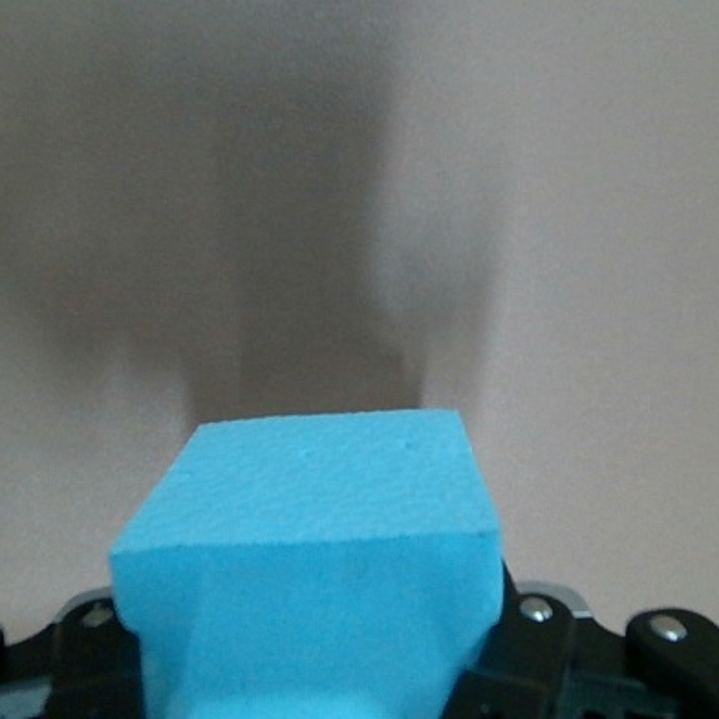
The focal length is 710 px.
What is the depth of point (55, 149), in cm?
18.5
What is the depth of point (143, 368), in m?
0.195
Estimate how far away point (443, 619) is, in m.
0.102
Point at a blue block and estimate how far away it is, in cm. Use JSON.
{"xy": [310, 564], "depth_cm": 10.0}
